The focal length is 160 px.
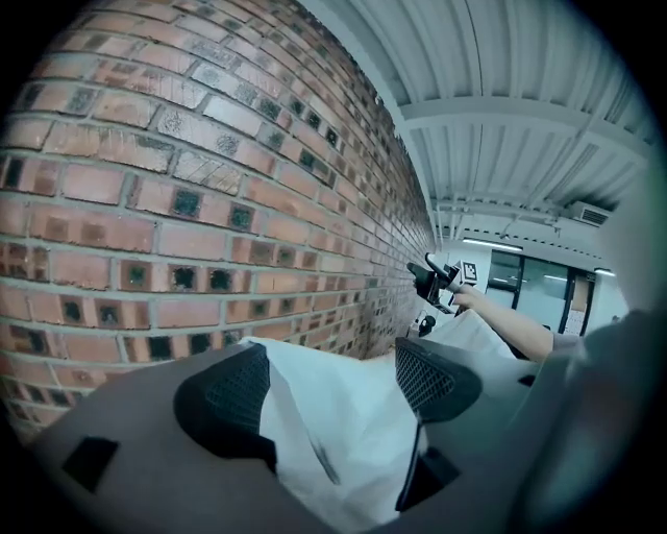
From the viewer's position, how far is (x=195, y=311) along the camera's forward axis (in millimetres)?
224

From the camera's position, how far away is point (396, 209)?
84.7 centimetres

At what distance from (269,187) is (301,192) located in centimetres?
8.5

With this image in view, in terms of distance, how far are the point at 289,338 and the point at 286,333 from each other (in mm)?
23

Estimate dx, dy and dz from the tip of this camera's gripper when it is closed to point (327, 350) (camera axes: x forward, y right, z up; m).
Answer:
(0.454, -0.023, -0.279)

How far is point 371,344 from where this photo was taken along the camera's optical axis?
952 millimetres

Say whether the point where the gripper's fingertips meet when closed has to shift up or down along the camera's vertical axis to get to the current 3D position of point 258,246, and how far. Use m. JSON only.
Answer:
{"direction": "up", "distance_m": 0.091}

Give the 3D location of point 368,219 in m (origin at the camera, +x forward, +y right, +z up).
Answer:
(0.616, 0.148, 0.184)

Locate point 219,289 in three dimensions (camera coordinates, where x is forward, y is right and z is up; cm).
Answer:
(25.5, -20.8, -4.5)

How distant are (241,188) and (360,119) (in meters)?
0.526

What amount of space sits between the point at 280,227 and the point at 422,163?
6.425 ft

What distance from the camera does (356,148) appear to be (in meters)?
0.478

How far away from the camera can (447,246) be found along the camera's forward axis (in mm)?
3192

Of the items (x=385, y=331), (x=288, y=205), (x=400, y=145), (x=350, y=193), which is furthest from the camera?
(x=385, y=331)

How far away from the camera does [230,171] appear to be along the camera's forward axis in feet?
0.751

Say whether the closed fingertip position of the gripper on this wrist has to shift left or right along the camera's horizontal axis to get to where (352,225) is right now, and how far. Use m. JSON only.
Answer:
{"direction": "right", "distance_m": 0.065}

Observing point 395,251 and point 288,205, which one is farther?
point 395,251

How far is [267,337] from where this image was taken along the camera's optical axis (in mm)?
351

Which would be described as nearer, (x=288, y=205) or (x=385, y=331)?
(x=288, y=205)

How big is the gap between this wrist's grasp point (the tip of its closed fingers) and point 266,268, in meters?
0.265

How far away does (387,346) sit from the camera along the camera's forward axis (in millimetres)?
1320

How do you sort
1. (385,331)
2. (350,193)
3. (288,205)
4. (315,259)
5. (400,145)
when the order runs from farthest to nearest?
(385,331), (400,145), (350,193), (315,259), (288,205)

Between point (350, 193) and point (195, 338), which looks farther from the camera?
point (350, 193)

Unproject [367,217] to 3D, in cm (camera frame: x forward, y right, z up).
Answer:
(60.9, 14.3, 19.1)

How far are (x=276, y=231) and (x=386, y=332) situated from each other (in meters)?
1.170

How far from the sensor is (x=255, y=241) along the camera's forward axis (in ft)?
0.971

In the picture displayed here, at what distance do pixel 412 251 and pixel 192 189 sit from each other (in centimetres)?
150.1
